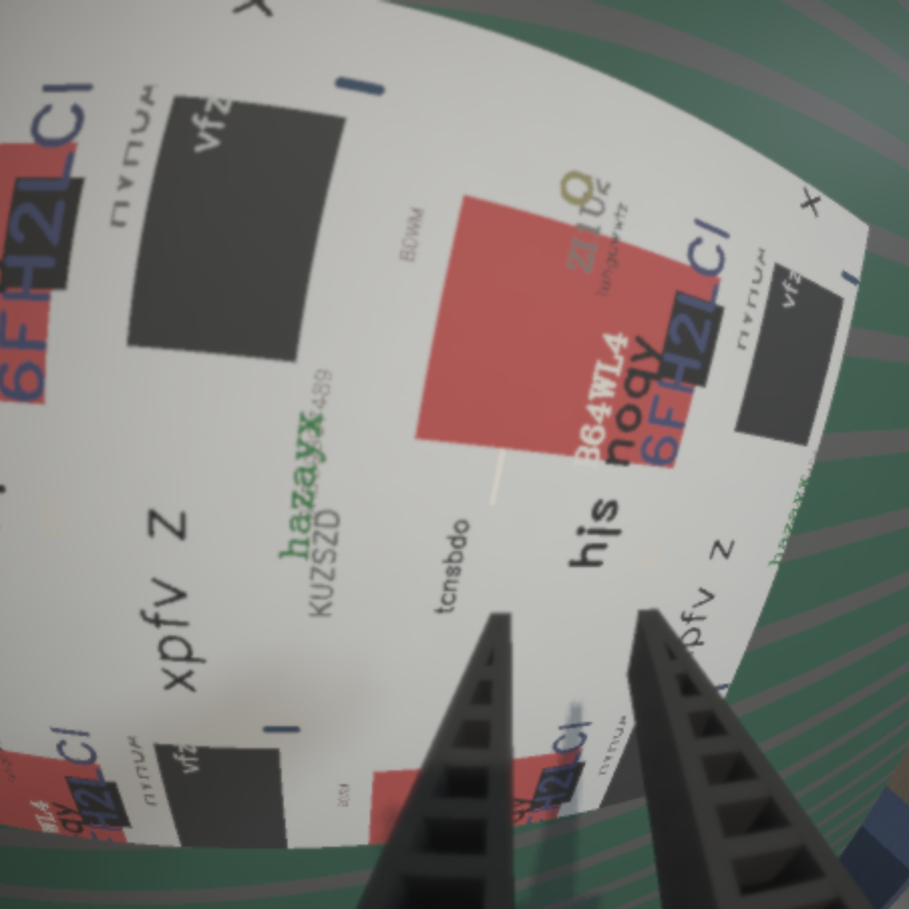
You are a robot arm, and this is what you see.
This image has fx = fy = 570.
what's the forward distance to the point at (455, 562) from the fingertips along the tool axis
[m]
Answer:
0.025
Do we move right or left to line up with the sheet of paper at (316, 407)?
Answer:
left
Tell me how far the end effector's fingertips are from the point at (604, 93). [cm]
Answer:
11.2
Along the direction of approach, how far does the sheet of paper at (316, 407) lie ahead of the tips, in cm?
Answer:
2.2
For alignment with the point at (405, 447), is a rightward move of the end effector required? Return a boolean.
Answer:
False
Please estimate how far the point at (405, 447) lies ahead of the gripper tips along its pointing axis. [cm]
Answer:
2.6
